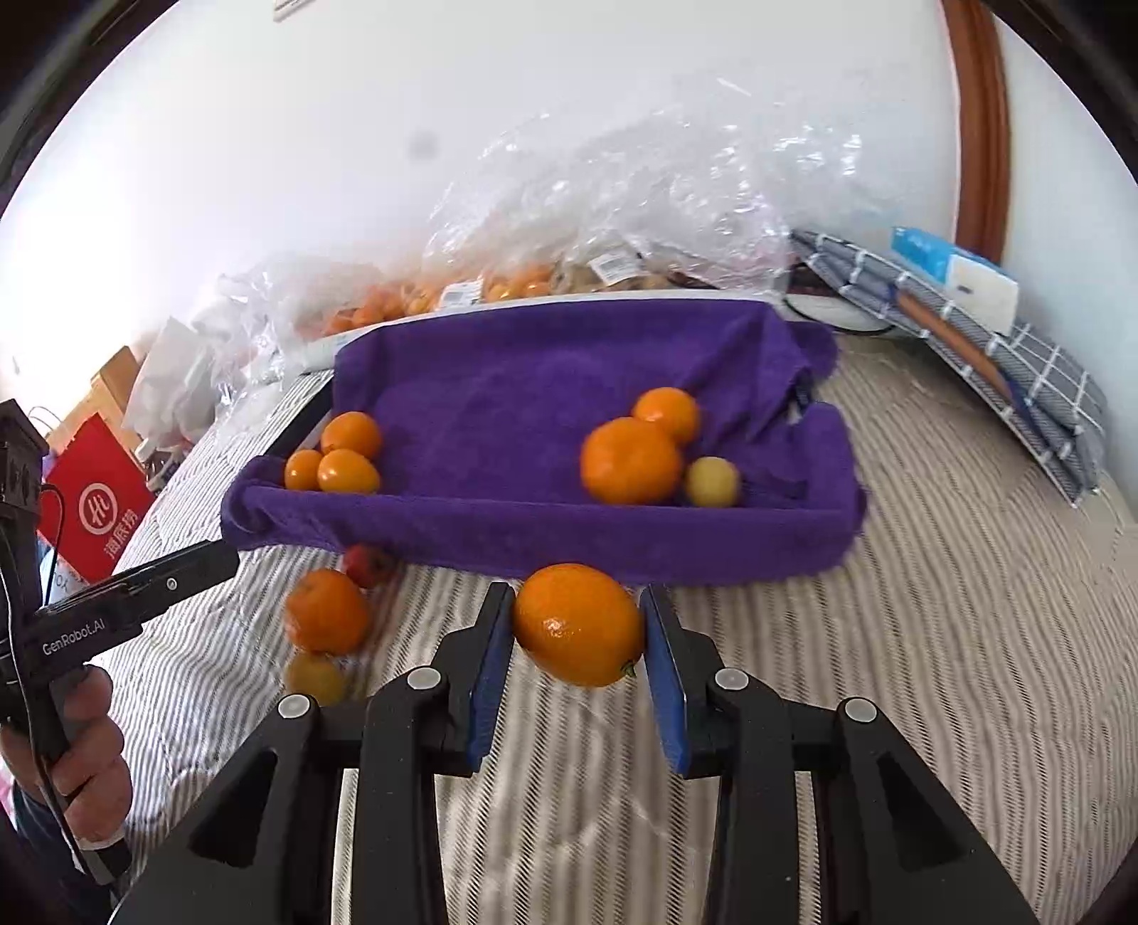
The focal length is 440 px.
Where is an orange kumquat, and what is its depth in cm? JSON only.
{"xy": [577, 625], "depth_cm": 10.2}
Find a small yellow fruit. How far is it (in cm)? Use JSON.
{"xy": [712, 482], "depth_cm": 17.6}
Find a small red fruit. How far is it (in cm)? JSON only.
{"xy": [367, 566], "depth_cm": 18.3}
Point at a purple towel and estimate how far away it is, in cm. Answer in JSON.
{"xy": [498, 413], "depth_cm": 27.4}
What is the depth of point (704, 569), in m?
0.161
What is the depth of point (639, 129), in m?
0.329
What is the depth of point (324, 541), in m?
0.208
